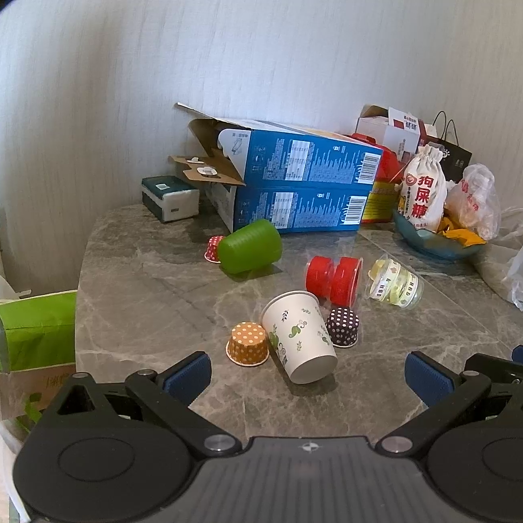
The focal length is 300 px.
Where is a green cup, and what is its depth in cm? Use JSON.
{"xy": [254, 246], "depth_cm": 44.7}
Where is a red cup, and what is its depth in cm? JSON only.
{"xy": [348, 269], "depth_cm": 40.3}
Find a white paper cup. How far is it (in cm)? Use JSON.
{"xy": [292, 322], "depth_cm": 30.4}
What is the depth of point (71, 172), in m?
0.493
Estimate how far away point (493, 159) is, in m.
0.858
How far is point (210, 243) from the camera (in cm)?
47.0
